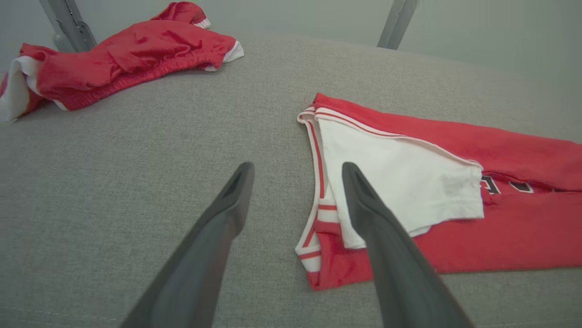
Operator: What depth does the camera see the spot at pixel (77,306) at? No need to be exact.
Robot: I'd say 14 centimeters.
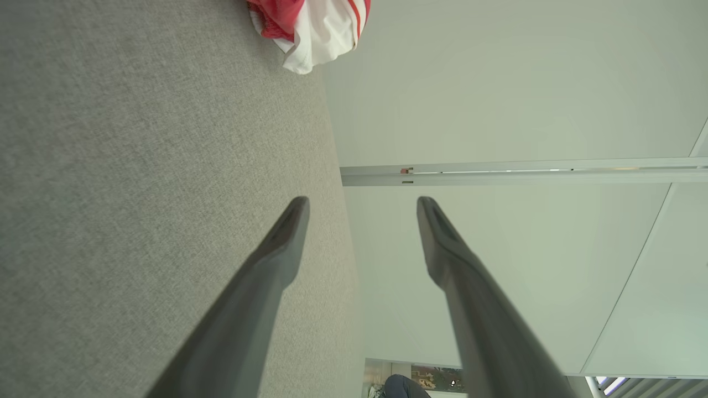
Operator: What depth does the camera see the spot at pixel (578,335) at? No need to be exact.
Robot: I'd say 100 centimeters.
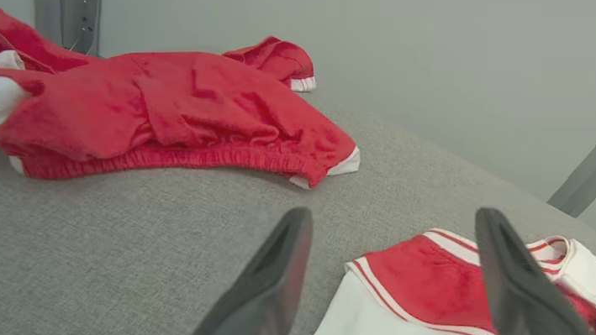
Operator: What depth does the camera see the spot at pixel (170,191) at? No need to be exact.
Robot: I'd say 28 centimeters.
